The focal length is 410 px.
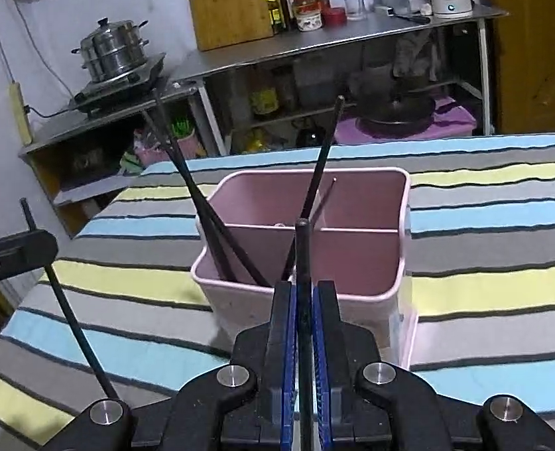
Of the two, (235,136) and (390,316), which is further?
(235,136)

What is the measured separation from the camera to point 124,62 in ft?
4.325

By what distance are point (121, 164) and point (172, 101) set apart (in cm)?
32.5

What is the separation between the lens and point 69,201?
1.466m

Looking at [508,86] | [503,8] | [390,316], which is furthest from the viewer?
[508,86]

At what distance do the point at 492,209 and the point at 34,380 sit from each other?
1.769ft

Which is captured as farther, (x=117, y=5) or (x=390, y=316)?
(x=117, y=5)

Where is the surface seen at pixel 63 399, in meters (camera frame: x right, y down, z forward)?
(-0.217, 0.179, 0.346)

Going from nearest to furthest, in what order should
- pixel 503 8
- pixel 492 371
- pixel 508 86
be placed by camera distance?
pixel 492 371
pixel 503 8
pixel 508 86

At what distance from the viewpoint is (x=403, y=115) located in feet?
4.590

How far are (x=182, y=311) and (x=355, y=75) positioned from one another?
141.9 cm

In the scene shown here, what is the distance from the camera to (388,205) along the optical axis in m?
0.288

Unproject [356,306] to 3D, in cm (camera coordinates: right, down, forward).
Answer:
(4.6, 4.8, 23.4)

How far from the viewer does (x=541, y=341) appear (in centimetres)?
26.6

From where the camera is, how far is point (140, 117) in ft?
4.621

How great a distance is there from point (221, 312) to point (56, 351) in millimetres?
245

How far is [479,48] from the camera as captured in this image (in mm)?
1313

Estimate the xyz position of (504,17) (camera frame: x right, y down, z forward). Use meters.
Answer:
(0.856, -0.773, 1.221)

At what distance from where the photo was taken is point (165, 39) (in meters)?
1.566

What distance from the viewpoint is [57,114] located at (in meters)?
1.509

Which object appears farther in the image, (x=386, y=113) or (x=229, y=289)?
(x=386, y=113)

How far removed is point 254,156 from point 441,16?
37.07 inches

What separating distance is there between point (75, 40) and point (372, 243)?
5.864 ft
